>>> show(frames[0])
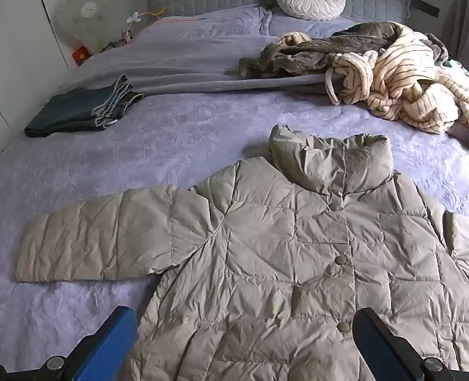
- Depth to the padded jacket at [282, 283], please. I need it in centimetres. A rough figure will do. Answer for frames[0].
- It's about 24 centimetres away.
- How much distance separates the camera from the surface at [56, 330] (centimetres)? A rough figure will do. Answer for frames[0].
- 30 centimetres.
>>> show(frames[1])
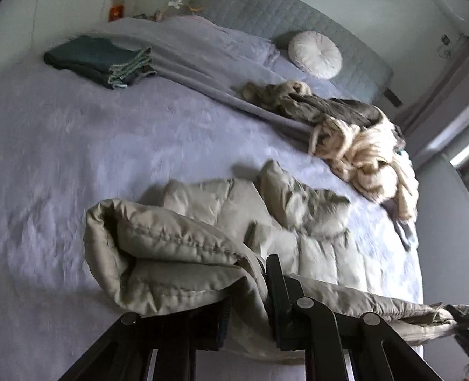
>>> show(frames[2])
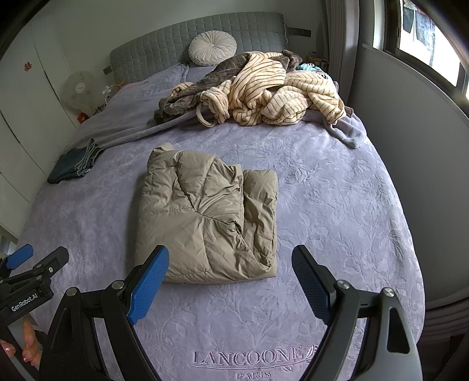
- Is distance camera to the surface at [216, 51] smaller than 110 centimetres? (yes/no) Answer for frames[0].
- yes
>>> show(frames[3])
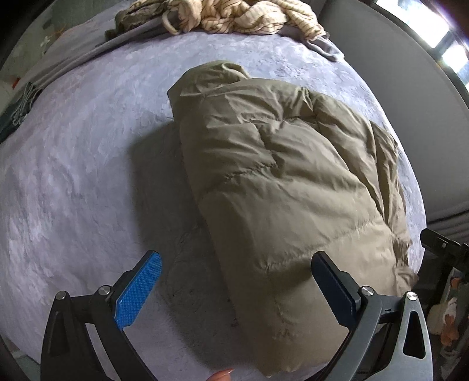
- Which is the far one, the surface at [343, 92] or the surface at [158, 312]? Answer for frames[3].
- The surface at [343, 92] is further.
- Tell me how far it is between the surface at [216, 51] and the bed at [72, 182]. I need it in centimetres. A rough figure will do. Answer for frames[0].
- Somewhere around 67 centimetres.
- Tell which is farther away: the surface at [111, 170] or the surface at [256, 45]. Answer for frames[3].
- The surface at [256, 45] is deeper.
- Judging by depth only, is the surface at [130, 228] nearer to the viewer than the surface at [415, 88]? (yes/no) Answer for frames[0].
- yes
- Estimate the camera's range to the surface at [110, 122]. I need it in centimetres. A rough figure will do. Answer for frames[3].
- Maybe 26 centimetres.
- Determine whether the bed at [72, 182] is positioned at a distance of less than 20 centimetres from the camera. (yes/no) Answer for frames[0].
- no
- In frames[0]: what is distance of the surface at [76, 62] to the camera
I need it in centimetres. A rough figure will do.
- 168 centimetres, roughly.
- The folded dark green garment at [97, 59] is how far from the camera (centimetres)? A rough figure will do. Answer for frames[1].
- About 48 centimetres.
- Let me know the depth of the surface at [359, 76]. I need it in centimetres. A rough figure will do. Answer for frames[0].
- It's about 48 centimetres away.
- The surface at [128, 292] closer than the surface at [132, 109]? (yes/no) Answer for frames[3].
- yes
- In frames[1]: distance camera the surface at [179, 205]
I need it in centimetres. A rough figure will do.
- Close to 34 centimetres.
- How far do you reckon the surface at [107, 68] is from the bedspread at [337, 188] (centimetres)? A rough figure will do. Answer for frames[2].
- Approximately 227 centimetres.
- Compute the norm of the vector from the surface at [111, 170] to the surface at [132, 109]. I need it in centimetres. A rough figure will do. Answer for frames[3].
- I get 13 centimetres.
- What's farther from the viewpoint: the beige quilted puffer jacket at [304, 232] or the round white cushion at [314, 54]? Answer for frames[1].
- The round white cushion, by depth.
